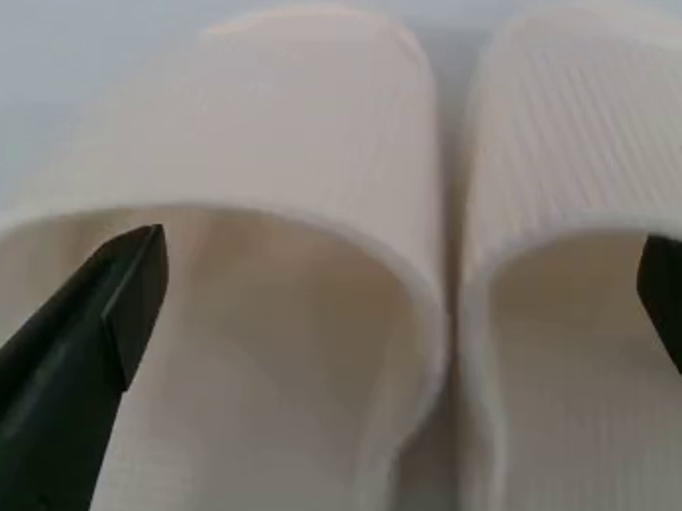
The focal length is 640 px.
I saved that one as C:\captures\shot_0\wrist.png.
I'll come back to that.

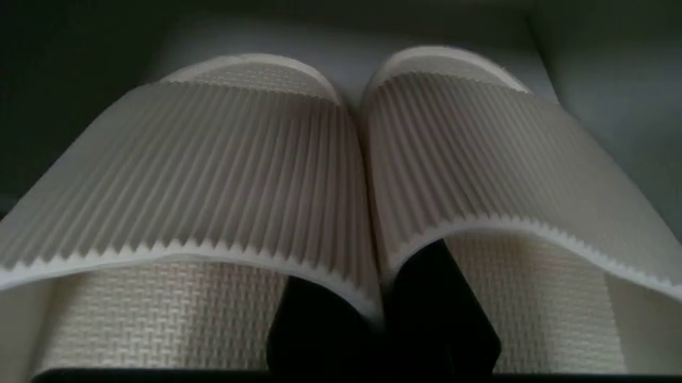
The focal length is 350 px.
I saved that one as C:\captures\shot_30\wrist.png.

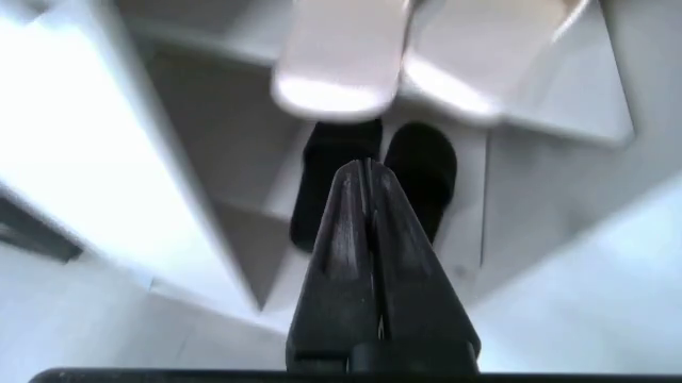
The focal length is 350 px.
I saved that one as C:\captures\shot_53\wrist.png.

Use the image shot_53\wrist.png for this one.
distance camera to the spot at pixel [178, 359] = 63.2 centimetres.
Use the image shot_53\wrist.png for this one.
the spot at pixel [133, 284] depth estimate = 70.8 centimetres.
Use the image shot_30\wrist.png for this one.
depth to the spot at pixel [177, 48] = 22.7 centimetres.
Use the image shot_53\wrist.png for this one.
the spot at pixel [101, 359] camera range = 63.4 centimetres.
